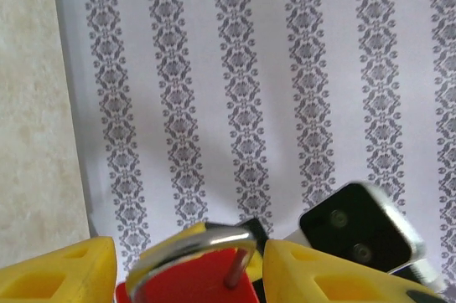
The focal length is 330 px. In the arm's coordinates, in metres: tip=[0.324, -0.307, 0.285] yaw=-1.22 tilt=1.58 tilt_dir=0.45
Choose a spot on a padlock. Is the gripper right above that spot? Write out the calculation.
Padlock: at (193, 295)
Where the gripper would land: left of the image
Error right in the image ≈ 0.011 m
Error up in the image ≈ -0.004 m
Image right, in the arm's axes = (cos(yaw), sin(yaw)) = (cos(-1.22), sin(-1.22)) = (0.344, -0.939)
Image up, in the arm's axes = (-sin(yaw), cos(yaw)) = (0.939, 0.344)
Move = error right × image right + error up × image up = 0.011 × (0.344, -0.939) + (-0.004) × (0.939, 0.344) = (0.000, -0.012) m
New position = tip + move = (0.324, -0.307) + (0.000, -0.012) = (0.324, -0.319) m
Distance to move = √(0.000² + (-0.012)²) = 0.012 m
Lined up (within 0.02 m)? 0.012 < 0.02, so yes
